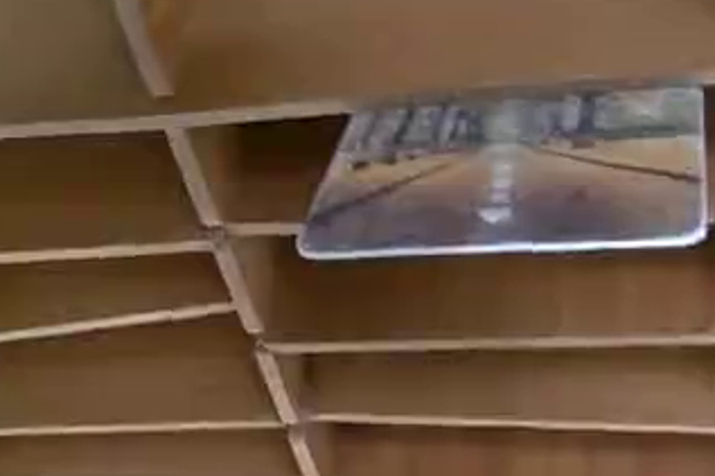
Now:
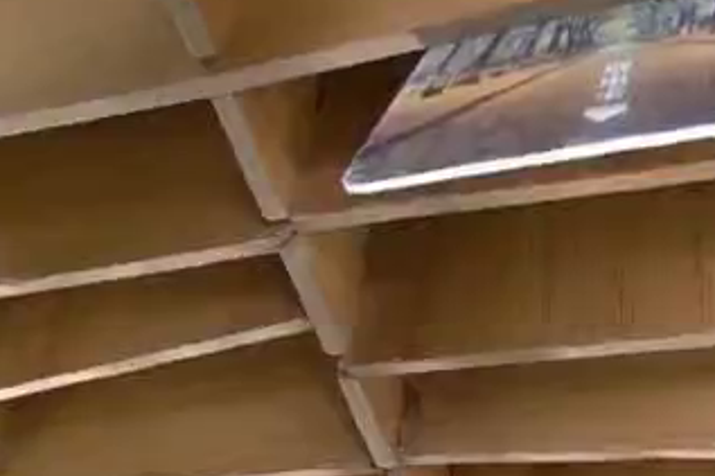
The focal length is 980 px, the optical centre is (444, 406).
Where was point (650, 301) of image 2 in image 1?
[514, 307]
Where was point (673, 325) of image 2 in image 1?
[530, 329]
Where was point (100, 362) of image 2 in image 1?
[35, 325]
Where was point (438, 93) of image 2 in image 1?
[366, 168]
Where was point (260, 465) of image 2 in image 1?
[175, 416]
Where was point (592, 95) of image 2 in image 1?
[485, 195]
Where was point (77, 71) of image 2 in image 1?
[42, 92]
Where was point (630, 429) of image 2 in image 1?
[491, 401]
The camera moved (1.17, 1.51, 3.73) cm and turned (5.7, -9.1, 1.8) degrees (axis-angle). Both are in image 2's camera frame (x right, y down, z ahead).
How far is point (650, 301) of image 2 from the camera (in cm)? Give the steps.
Same point in image 1: (514, 307)
Lens distortion: small
Without the rotation = (514, 307) rotated by (-5.7, 9.1, -1.8) degrees = (671, 399)
Disparity in y = 399 - 301 = 98 px
Pixels from centre = 399 - 406 = -7 px
Depth = (focal length · move down - pixels from centre · move ahead) / disparity = (980 · 1.51 - (-7) · 3.73) / 98 = (1479.8 - (-26.11)) / 98 = 1505.91 / 98 = 15.4 cm
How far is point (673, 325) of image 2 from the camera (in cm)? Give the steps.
Same point in image 1: (530, 329)
Lens distortion: small
Without the rotation = (530, 329) rotated by (-5.7, 9.1, -1.8) degrees = (689, 421)
Disparity in y = 421 - 325 = 96 px
Pixels from centre = 421 - 406 = 15 px
Depth = (focal length · move down - pixels from centre · move ahead) / disparity = (980 · 1.51 - 15 · 3.73) / 96 = (1479.8 - 55.95) / 96 = 1423.85 / 96 = 14.8 cm
